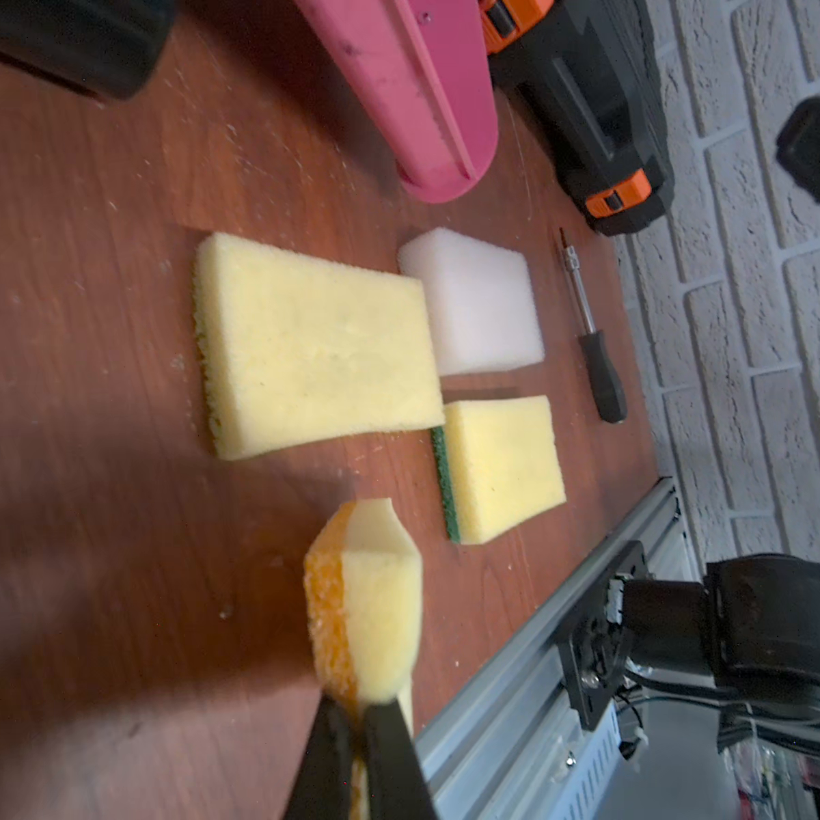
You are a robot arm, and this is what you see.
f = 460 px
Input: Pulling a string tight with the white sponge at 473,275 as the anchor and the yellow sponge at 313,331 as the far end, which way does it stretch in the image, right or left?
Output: left
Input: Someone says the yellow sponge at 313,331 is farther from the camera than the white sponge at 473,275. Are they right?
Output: no
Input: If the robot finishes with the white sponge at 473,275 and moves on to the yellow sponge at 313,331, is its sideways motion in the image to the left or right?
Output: left
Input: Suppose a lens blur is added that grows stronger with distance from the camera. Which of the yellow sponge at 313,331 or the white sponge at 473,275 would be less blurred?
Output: the yellow sponge
